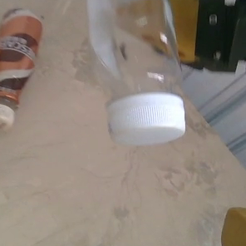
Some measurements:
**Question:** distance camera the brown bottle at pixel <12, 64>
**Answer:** 0.364 metres.

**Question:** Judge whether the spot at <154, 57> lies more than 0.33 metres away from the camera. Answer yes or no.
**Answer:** No.

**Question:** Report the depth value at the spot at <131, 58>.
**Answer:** 0.169 metres.

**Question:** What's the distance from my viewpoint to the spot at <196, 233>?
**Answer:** 0.467 metres.

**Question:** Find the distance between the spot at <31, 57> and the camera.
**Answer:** 0.385 metres.

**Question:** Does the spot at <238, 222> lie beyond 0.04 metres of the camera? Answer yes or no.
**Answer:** Yes.

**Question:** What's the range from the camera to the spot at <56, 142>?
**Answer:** 0.406 metres.

